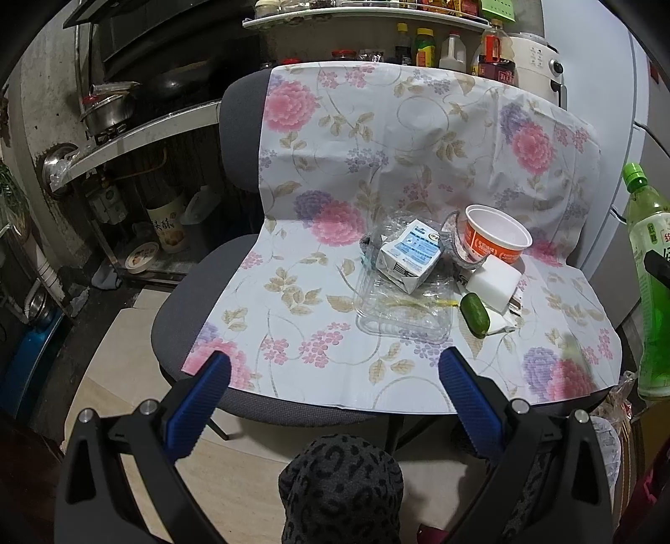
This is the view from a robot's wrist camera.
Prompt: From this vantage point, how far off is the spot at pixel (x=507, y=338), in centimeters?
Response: 29.9 centimeters

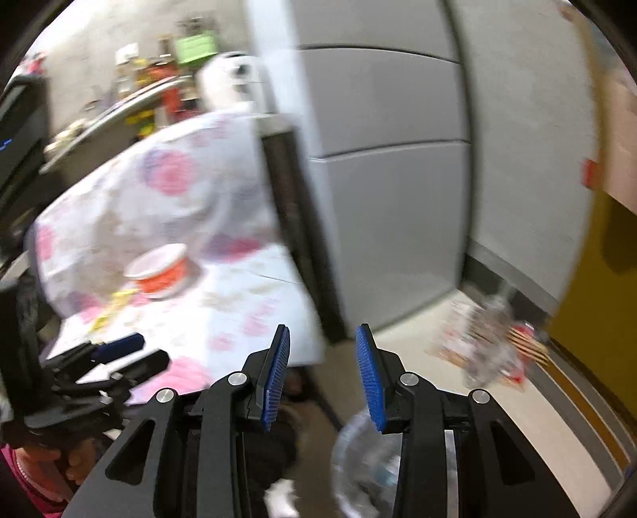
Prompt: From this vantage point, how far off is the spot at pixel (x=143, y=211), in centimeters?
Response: 44.5 centimeters

